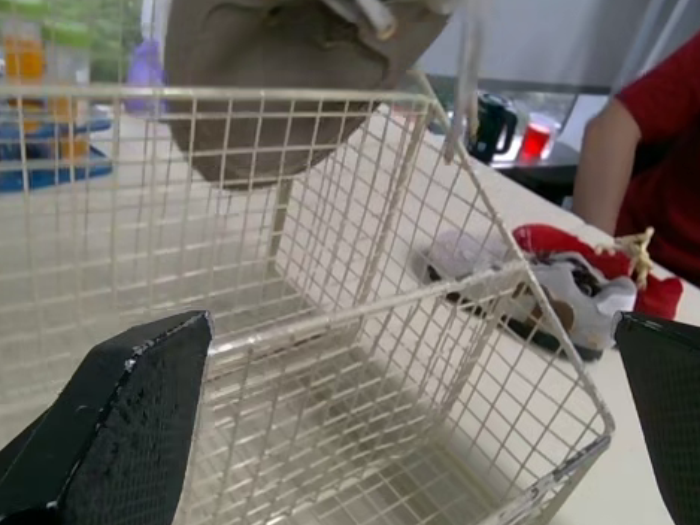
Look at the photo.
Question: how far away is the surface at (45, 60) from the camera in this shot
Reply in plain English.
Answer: Depth: 42.9 cm.

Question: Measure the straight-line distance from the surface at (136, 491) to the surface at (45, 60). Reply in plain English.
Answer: About 44.3 cm.

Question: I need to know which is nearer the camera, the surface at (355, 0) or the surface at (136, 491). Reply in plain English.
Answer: The surface at (136, 491) is closer to the camera.

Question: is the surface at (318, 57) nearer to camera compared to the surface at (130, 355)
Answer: No

